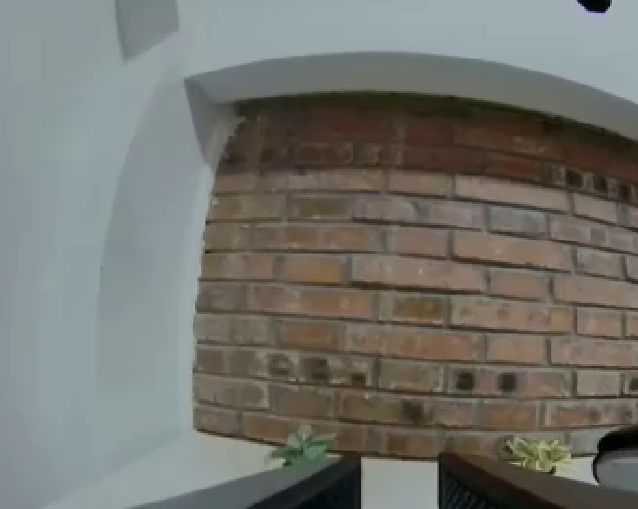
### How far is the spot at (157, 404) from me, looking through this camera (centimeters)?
43.5 centimeters

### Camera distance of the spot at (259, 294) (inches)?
20.3 inches

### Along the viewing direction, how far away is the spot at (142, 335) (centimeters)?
43.6 centimeters

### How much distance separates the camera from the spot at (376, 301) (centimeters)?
45.5 centimeters

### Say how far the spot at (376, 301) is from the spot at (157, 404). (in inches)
16.6 inches

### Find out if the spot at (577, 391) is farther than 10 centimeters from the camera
Yes

